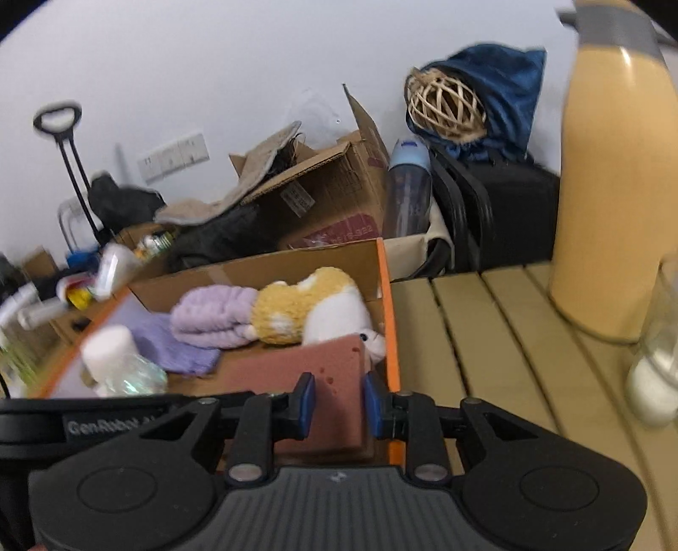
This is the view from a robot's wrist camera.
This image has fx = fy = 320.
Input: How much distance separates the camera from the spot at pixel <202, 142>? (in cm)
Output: About 74.8 centimetres
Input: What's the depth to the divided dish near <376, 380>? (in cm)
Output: This photo doesn't show any divided dish.
